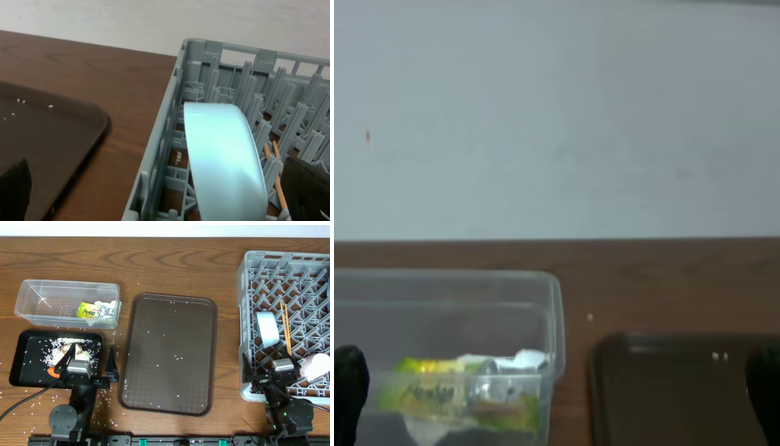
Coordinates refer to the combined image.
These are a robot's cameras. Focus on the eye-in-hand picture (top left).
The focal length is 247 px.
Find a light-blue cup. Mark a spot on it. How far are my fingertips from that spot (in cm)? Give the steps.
Where the fingertips would meet: pixel (156, 178), depth ≈ 9.5 cm
Light-blue cup: pixel (223, 158), depth ≈ 17.5 cm
Forward = object depth - fingertip depth = 17.5 - 9.5 = 8.0 cm
Right of the fingertips ≈ 4.8 cm
Down from the fingertips ≈ 1.5 cm
Total distance = sqrt(forward^2 + right^2 + down^2) = sqrt(8.0^2 + 4.8^2 + 1.5^2) = 9.4 cm
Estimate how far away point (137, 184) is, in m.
0.170
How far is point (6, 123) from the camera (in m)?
0.351
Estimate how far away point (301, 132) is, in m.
0.377
